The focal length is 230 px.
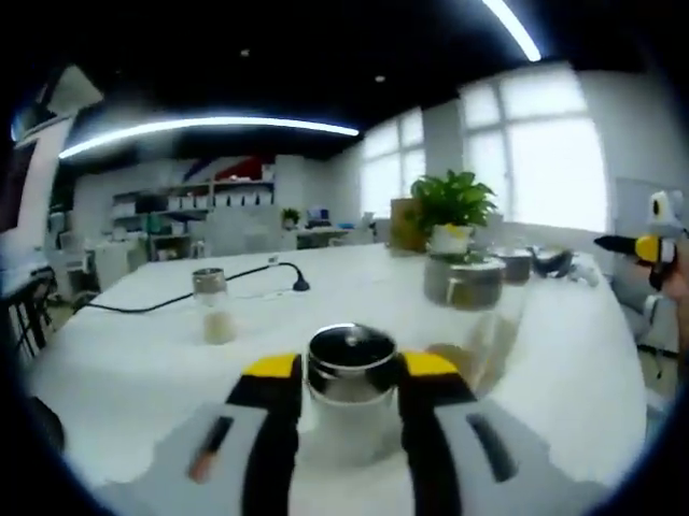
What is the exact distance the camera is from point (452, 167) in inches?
98.23

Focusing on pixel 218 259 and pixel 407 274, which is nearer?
pixel 407 274

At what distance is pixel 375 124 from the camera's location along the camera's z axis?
375.9 cm

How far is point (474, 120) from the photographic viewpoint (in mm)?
2069

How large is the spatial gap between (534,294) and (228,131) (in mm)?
5272

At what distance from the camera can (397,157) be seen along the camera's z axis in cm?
339.3

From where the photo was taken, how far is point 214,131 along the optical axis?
357.8 centimetres

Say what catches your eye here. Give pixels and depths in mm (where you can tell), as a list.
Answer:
- clear seasoning bottle (350, 376)
- potted plant (450, 210): 799 mm
- black cable (143, 311)
- white table (140, 366)

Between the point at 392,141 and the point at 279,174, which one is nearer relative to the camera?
the point at 392,141

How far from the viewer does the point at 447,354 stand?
0.117 metres

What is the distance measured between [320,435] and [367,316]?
22.3 cm

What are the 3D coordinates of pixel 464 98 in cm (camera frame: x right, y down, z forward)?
(145.5, -200.8, 207.5)

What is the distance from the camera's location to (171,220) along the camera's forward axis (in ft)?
12.233

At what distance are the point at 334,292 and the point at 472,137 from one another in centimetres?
272.9

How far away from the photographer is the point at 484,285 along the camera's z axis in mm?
107

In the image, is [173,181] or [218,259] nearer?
[218,259]

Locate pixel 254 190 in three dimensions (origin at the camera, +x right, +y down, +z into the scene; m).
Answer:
(-2.155, -1.451, 4.582)

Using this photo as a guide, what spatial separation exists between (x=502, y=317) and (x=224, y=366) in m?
0.272
